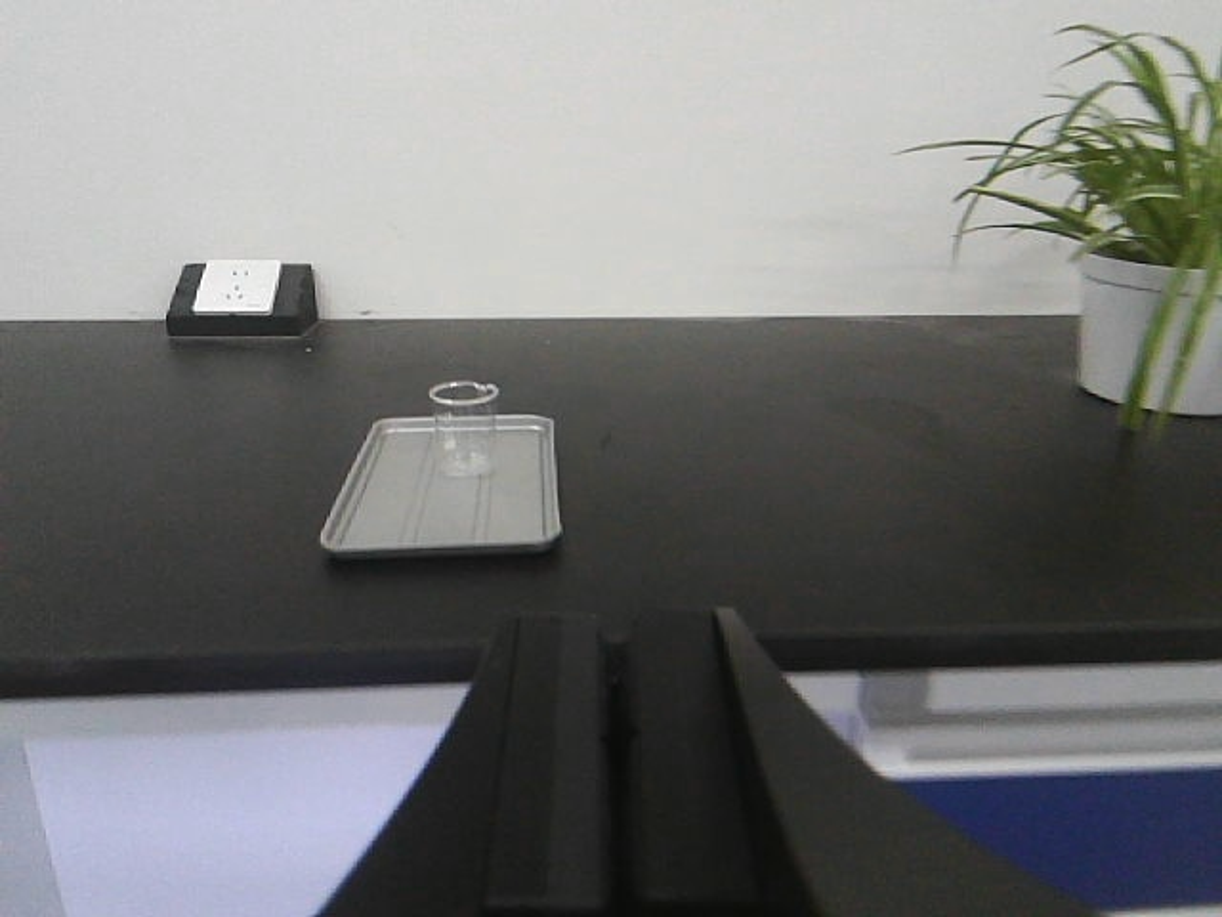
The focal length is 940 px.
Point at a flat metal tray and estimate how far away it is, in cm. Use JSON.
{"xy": [392, 520], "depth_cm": 60.8}
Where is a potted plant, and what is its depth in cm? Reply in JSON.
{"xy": [1146, 249], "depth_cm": 83.3}
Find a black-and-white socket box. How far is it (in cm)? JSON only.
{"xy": [237, 295], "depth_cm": 108.6}
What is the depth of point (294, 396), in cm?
87.0
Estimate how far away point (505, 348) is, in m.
1.038
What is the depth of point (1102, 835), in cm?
59.0
